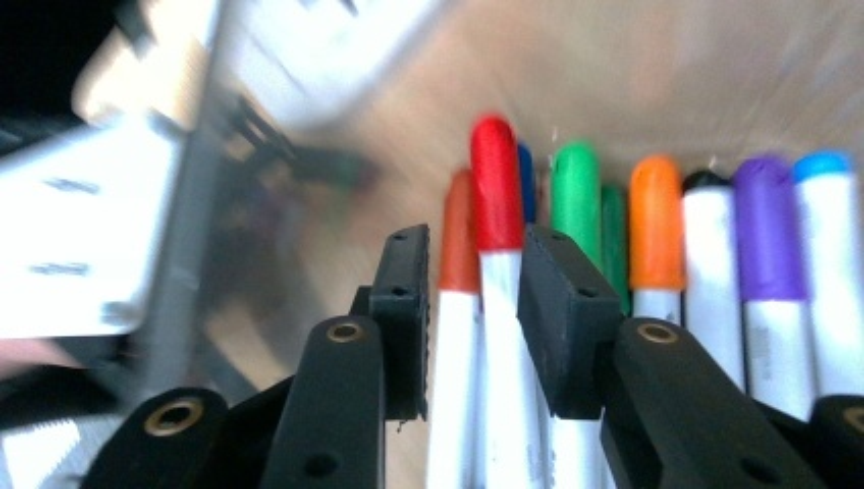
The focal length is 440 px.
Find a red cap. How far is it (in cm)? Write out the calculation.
Position in the image: (496, 184)
Endpoints: (475, 185), (517, 182)
Apparent span = √((517 − 475)² + (185 − 182)²) = 42 px
True span ≈ 1.5 cm
Distance from the camera = focal length × true span / apparent span = 440 × 1.5 / 42 = 15.7 cm
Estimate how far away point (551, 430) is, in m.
0.144
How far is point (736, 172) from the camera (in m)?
0.145
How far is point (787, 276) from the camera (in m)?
0.132
